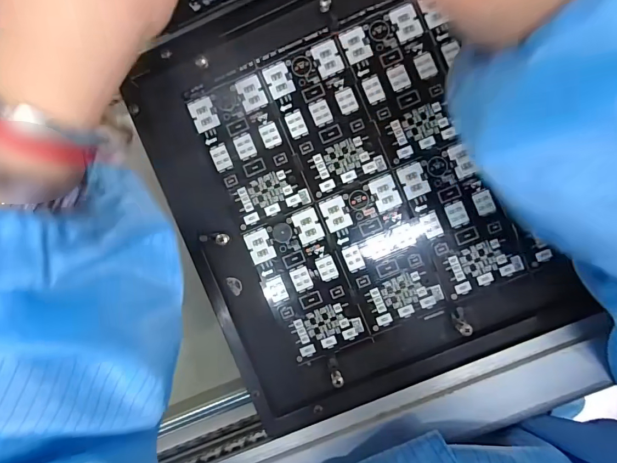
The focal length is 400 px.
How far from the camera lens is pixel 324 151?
27.8cm

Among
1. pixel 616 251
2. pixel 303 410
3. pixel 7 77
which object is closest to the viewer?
pixel 7 77

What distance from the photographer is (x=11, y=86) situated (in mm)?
124

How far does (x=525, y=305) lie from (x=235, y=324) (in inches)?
7.82

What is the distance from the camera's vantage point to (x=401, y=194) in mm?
279

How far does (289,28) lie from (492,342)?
0.851 feet

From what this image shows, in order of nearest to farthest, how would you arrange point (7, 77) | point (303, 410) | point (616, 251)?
point (7, 77)
point (616, 251)
point (303, 410)

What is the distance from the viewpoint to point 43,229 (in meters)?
0.135

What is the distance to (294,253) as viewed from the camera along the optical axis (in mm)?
279

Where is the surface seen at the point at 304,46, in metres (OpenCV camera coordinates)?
(-0.004, -0.129, 0.279)

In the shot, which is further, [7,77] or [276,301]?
[276,301]

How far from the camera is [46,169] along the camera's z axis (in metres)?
0.136

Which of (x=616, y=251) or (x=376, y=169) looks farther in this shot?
(x=376, y=169)

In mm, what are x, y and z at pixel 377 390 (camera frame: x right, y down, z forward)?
(48, 112, 279)

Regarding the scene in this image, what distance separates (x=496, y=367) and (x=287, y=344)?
0.141m

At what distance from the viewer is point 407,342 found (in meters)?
0.279

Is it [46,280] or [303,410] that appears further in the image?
[303,410]

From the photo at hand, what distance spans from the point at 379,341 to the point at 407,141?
140mm

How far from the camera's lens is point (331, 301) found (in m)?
0.278

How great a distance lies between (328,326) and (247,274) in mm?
68

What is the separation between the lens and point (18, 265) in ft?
0.421

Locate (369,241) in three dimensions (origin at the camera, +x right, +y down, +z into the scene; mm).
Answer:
(42, 7, 279)

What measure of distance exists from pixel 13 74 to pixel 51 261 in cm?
6.4
